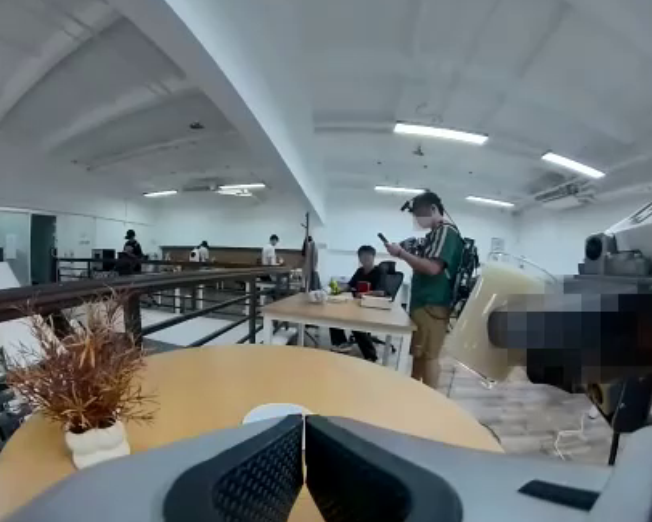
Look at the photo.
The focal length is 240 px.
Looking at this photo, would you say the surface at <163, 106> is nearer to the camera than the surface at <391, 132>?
Yes.
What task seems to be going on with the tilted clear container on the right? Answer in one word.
Pouring
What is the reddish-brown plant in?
The reddish-brown plant is in a white pot.
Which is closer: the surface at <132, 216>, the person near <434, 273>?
The person near <434, 273>.
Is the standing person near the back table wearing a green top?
Yes, the standing person near the back table is wearing a green top.
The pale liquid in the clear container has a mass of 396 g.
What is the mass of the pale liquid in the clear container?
The pale liquid has a mass of 396 g.
